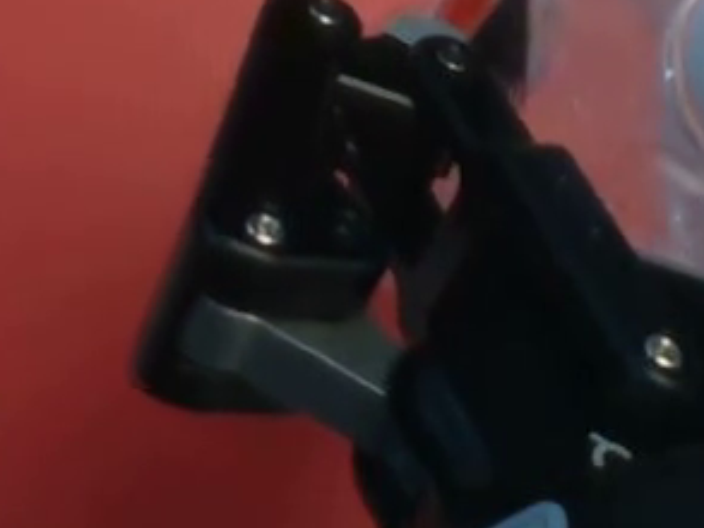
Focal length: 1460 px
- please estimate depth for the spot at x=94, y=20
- 37 cm
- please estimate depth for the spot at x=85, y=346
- 37 cm
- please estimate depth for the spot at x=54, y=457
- 37 cm
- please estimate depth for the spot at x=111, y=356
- 37 cm
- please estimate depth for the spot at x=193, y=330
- 16 cm
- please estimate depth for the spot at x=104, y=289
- 37 cm
